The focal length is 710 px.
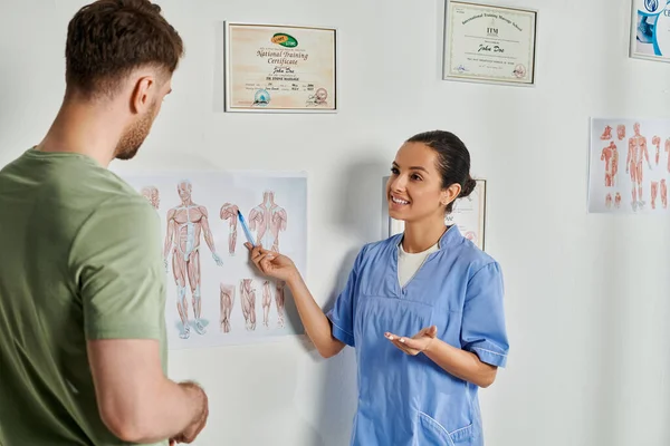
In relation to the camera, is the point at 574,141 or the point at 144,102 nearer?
the point at 144,102

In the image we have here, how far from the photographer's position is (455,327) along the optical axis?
1.46 meters

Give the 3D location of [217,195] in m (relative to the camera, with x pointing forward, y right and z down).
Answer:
(1.49, -0.25, -0.06)

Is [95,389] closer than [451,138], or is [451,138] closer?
[95,389]

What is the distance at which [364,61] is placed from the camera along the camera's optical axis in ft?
5.24

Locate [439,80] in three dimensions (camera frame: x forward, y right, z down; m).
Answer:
(1.69, 0.25, -0.34)

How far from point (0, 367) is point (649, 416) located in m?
1.71

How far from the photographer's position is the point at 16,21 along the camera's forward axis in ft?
4.36

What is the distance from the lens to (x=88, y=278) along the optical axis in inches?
33.1

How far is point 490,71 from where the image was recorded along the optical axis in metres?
1.73

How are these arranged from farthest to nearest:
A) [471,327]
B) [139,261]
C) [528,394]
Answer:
[528,394], [471,327], [139,261]

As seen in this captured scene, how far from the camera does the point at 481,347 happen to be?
144 centimetres

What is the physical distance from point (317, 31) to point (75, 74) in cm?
72

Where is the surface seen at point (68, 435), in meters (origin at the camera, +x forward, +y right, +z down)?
(0.92, -0.34, 0.27)

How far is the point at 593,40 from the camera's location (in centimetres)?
185

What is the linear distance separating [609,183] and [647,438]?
2.40ft

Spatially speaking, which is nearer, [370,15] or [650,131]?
[370,15]

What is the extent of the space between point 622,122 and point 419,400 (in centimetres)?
98

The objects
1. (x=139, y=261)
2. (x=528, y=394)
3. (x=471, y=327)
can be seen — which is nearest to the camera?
(x=139, y=261)

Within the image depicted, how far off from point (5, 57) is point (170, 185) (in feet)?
1.26

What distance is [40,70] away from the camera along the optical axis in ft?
4.42

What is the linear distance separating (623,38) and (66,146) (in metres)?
1.53

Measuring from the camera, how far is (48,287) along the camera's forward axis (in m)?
0.87
